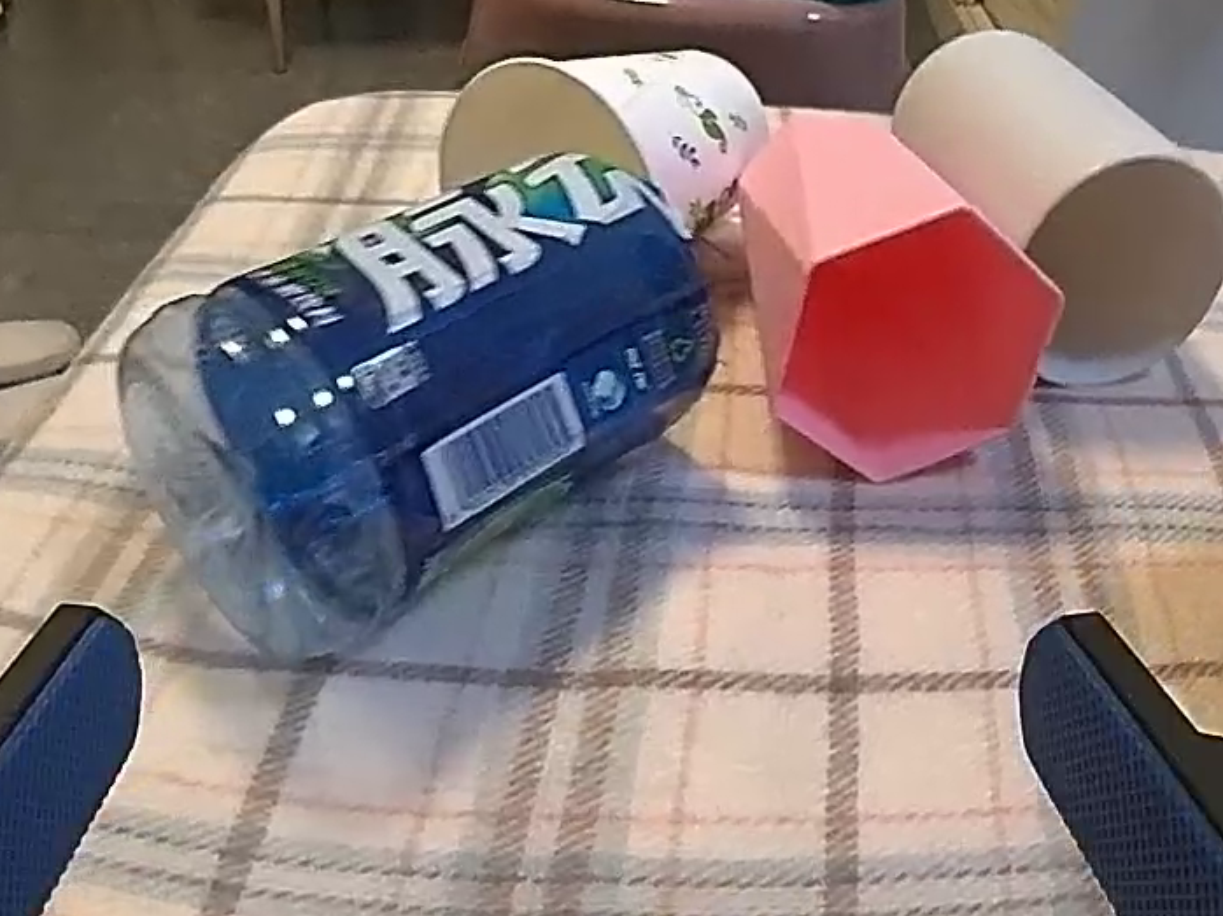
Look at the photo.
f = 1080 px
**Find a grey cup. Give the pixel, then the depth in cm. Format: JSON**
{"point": [1090, 202], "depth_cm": 24.1}

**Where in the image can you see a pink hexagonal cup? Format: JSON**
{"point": [896, 321]}

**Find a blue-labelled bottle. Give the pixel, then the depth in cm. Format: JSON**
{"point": [426, 377], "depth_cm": 18.0}

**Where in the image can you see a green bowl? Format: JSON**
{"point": null}

